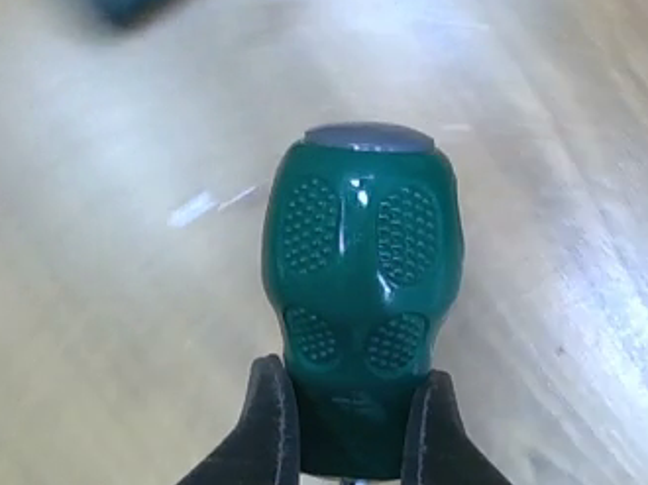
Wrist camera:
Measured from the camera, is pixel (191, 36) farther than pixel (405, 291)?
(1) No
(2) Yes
2
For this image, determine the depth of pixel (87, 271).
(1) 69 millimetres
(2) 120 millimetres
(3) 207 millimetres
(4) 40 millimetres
3
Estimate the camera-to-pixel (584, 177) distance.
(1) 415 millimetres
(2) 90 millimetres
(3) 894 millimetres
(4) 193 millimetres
4
